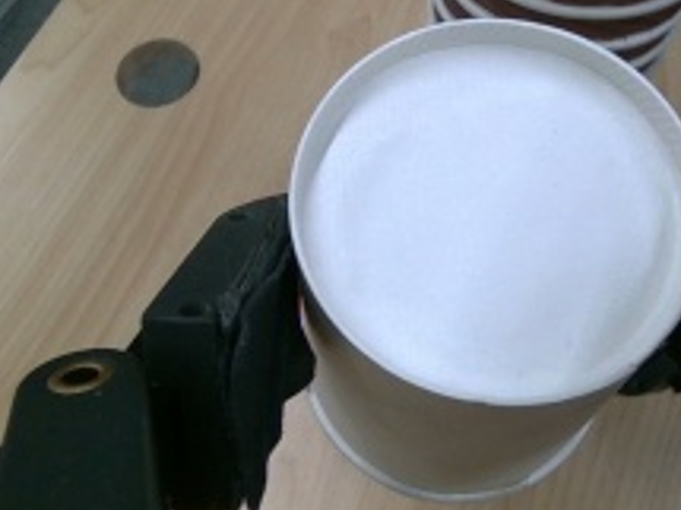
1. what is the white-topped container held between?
the black gripper fingers
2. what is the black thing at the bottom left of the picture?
it's part of the gripper, one of its fingers.
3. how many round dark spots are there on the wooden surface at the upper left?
there is one round dark spot there.
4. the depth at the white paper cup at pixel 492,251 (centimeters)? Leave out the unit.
8.6
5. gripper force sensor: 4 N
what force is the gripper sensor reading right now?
the gripper force sensor reads 4 N.
